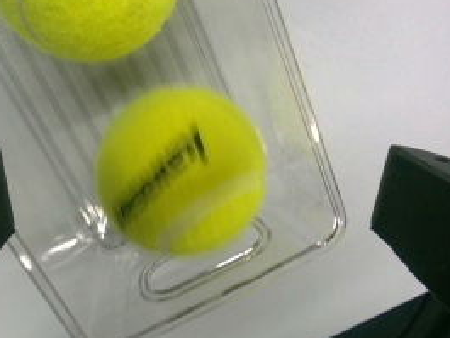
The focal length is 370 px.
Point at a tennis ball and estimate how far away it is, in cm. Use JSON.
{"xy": [87, 17], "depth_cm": 10.6}
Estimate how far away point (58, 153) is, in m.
0.17
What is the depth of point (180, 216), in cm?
12.6
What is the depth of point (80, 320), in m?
0.20
